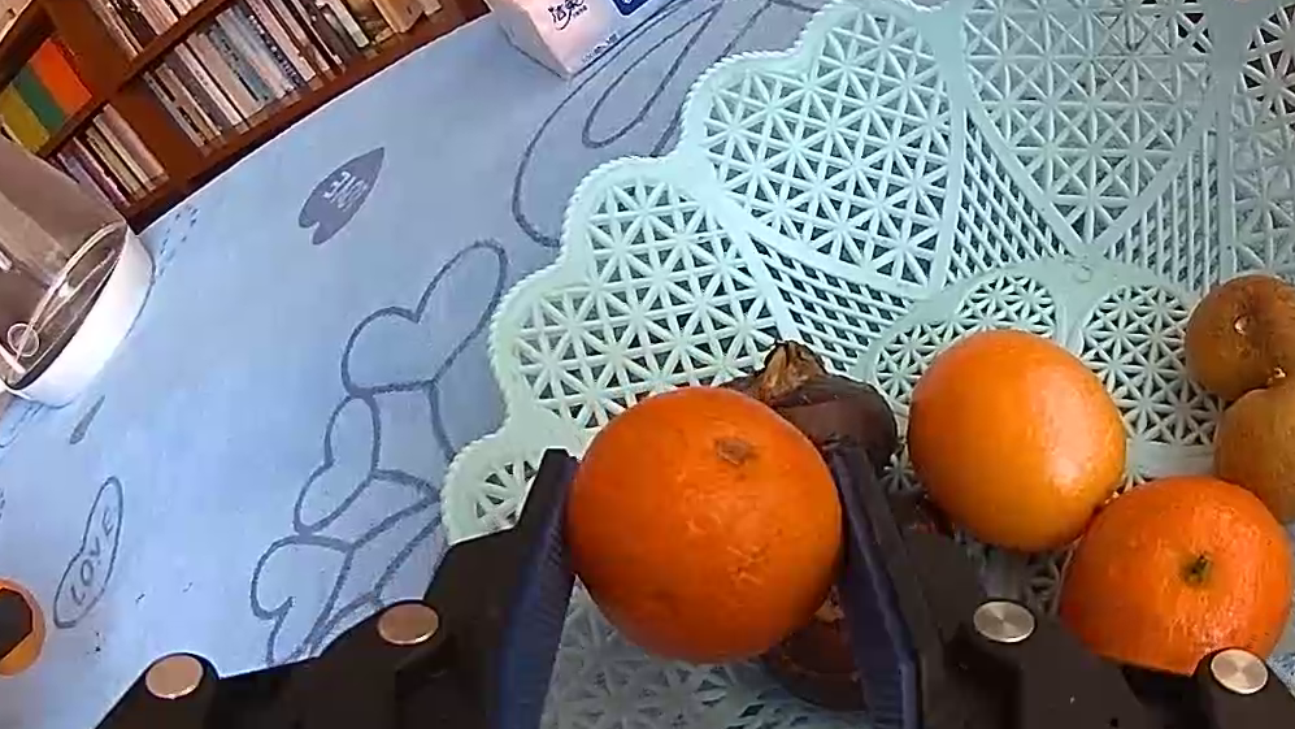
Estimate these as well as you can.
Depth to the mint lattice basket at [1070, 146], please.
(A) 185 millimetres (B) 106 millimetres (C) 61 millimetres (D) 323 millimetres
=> (A)
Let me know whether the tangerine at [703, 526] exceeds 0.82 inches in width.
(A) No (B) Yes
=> (B)
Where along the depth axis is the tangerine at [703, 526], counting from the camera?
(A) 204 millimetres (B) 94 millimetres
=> (B)
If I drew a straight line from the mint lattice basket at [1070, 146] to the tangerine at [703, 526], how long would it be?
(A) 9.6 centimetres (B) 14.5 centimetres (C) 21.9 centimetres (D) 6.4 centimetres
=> (B)
